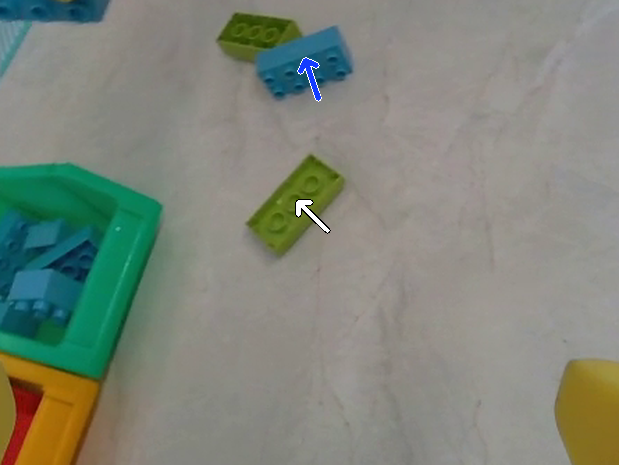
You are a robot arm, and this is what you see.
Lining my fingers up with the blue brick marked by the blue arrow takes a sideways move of 2 centimetres right.
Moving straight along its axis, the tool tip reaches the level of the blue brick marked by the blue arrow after 31 centimetres.
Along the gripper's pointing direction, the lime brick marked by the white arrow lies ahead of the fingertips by 24 centimetres.
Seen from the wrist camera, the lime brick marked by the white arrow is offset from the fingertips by 1 centimetre right.
